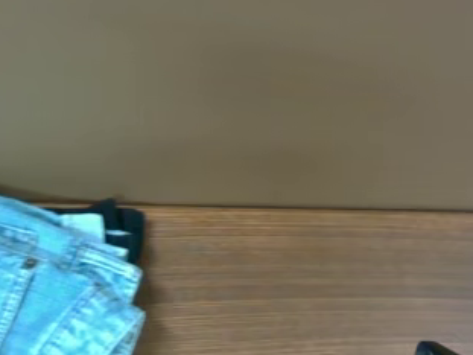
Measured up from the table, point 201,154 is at 10.4cm.
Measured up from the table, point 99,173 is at 6.9cm.
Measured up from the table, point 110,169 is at 7.5cm.
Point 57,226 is 5.8cm above the table.
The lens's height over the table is 43.4cm.
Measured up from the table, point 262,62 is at 21.4cm.
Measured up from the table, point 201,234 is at 0.0cm.
